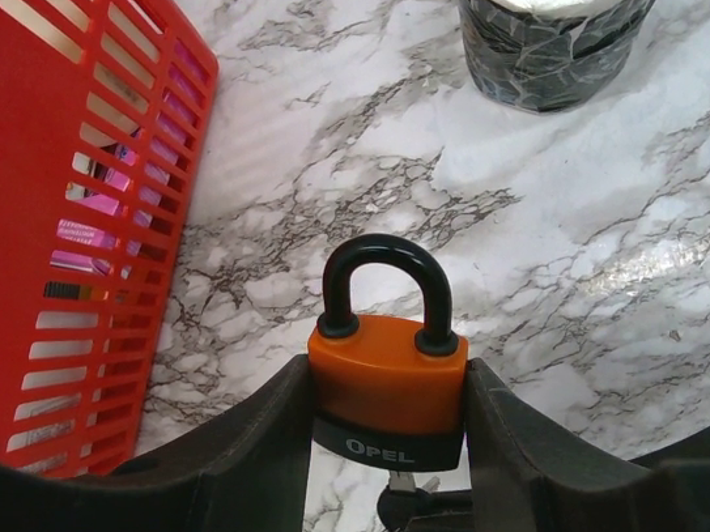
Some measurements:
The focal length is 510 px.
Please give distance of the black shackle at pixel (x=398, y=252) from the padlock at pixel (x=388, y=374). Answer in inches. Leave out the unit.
1.2
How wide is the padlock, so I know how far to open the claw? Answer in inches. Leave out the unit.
1.6
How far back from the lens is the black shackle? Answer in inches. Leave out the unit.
4.9
